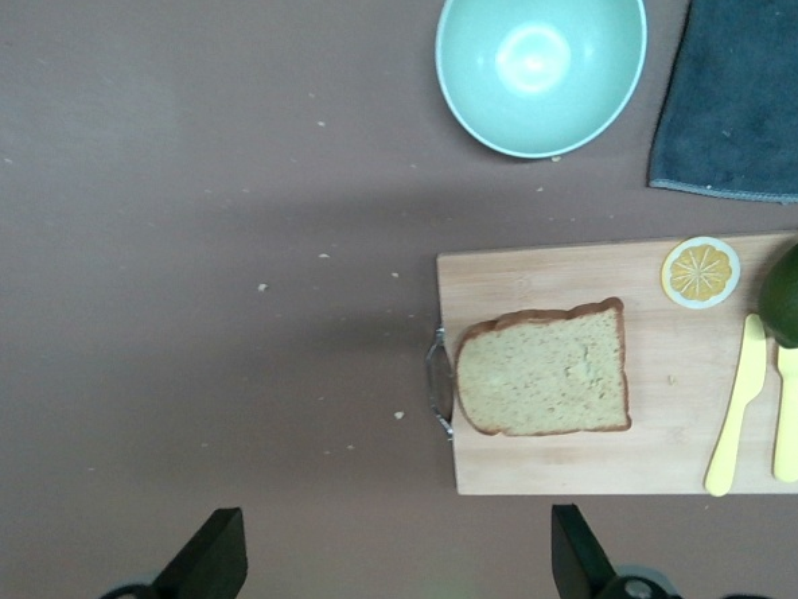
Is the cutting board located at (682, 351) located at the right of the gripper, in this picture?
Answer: Yes.
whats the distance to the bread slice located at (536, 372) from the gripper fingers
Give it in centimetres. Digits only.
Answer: 28.8
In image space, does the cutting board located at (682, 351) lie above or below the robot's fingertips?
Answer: Above.
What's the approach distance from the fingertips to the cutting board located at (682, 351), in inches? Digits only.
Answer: 10.6
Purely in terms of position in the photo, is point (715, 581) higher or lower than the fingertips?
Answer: Lower.
